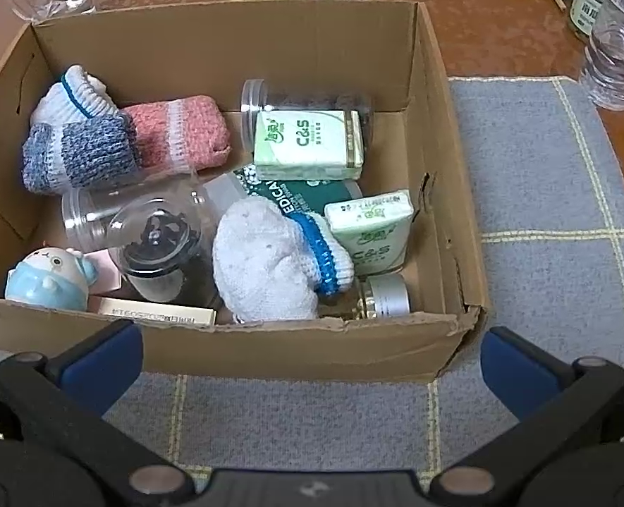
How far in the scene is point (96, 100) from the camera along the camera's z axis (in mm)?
333

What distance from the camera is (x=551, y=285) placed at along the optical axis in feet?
1.056

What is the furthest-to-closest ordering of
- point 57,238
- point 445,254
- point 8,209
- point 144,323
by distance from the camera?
point 57,238 > point 8,209 > point 445,254 > point 144,323

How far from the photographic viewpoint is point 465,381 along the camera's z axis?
0.971ft

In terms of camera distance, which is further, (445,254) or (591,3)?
(591,3)

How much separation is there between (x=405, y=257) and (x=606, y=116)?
0.795ft

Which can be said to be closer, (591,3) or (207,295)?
(207,295)

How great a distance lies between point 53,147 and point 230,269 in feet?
0.497

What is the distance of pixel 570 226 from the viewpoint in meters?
0.343

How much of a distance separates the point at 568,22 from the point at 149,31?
1.361 feet

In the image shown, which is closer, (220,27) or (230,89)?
(220,27)

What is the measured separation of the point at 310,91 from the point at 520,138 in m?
0.170

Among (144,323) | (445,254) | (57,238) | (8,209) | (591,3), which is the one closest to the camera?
(144,323)

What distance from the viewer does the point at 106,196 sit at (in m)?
0.318

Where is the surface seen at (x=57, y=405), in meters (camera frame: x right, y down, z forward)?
(-0.039, 0.024, 0.072)

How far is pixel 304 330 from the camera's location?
0.207 meters

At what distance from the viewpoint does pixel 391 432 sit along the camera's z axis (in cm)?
28.4

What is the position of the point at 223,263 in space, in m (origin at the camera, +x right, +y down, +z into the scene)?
(-0.041, 0.005, 0.245)

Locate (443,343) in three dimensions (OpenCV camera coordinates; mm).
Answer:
(59, 41, 229)

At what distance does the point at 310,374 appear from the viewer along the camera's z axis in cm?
26.7

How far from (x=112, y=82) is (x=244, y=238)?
0.695 ft

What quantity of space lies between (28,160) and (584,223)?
1.259 ft

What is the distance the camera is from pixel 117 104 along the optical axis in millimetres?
387
